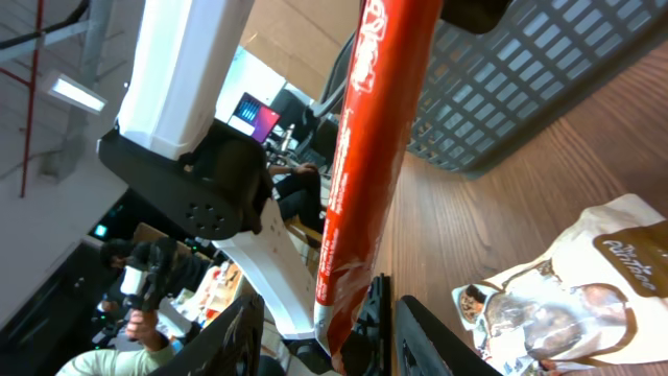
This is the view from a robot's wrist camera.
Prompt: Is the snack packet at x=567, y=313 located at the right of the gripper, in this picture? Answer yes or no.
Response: yes

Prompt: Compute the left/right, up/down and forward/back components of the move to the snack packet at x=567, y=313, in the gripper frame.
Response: 21.5cm to the right, 16.3cm down and 16.1cm forward

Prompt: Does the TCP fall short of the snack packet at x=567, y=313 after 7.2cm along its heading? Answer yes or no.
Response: yes

